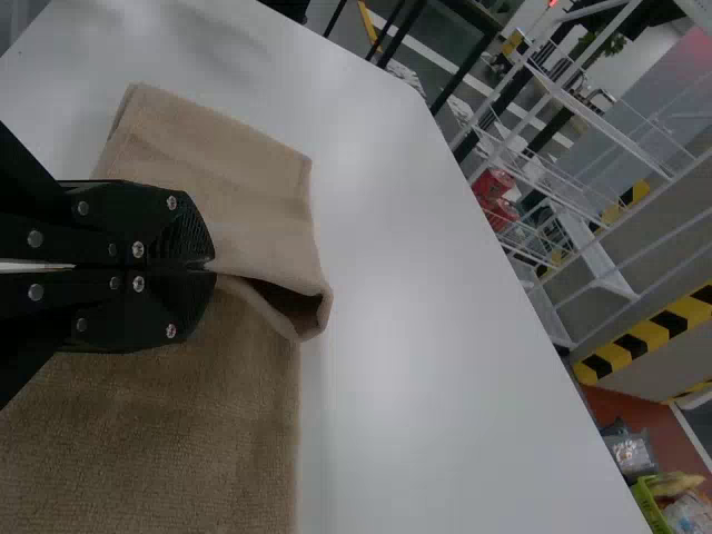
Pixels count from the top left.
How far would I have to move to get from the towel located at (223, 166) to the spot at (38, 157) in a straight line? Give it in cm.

Looks like 13.6 cm.

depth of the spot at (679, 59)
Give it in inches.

Depth: 86.8 in.

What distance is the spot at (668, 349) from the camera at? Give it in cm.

I'd say 199.1 cm.

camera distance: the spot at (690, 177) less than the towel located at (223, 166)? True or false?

false

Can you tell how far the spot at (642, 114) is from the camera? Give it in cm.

I'd estimate 228.5 cm.

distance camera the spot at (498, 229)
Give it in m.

I'd say 1.819 m.

